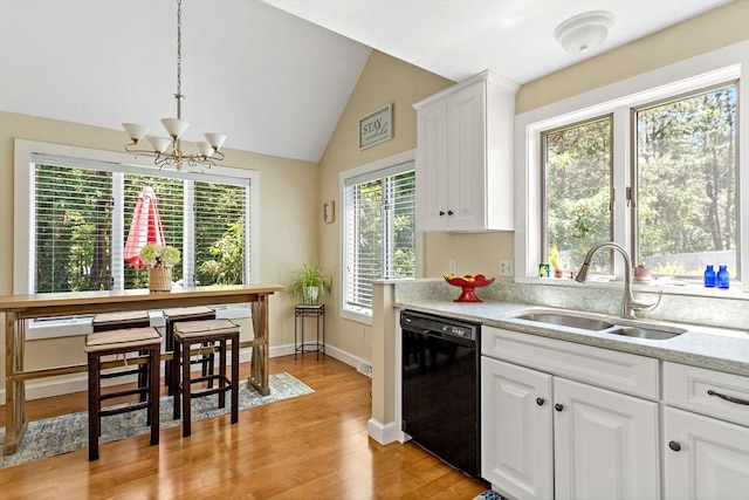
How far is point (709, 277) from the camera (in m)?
1.89
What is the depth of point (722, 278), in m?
1.85
